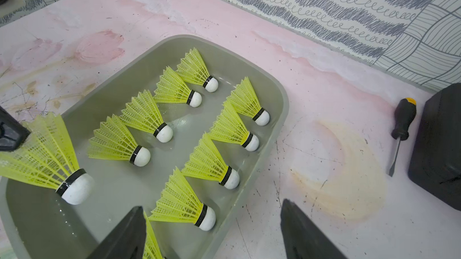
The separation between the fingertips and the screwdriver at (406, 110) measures 0.421 m.
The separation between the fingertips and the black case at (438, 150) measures 0.353 m.
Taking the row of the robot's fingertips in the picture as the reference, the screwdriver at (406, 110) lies above it.
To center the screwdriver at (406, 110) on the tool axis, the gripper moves 0.339 m right and 0.069 m down.
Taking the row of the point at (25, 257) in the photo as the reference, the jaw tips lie above it.
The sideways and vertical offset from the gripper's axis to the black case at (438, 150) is 0.310 m right and 0.081 m down.
